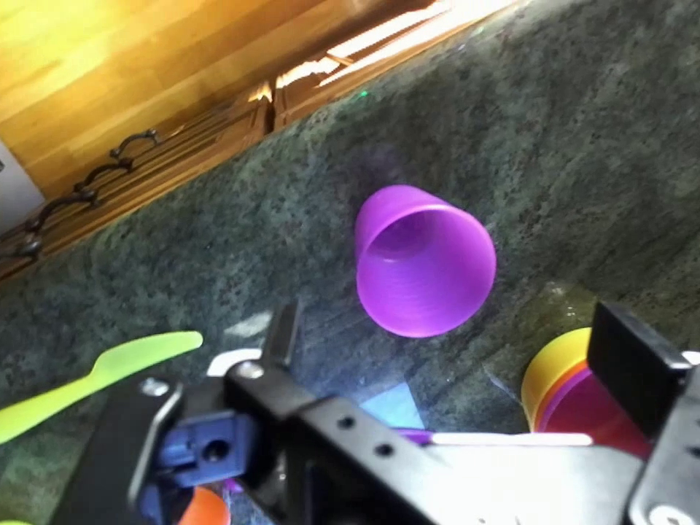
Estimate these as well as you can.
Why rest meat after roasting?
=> To keep its juices in
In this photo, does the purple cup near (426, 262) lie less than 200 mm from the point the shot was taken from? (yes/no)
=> no
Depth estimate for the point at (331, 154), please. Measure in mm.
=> 341
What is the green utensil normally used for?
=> Cutting or spreading food
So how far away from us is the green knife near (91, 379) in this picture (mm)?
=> 378
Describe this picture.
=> A robot gripper hovers over a dark, speckled stone counter holding colorful plastic cups and a knife, with wooden cabinets and a wood floor beyond its edge.
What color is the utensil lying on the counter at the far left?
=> Green
